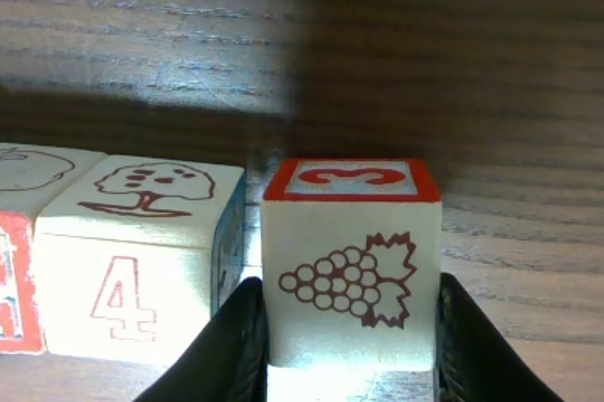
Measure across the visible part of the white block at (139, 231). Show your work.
Real size ≈ 3.9 cm
Edge pixels: (128, 359), (146, 158)
Apparent size = √((146 - 128)² + (359 - 158)²) = 202 px
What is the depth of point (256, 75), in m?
0.106
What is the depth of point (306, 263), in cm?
8.4
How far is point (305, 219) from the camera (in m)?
0.084
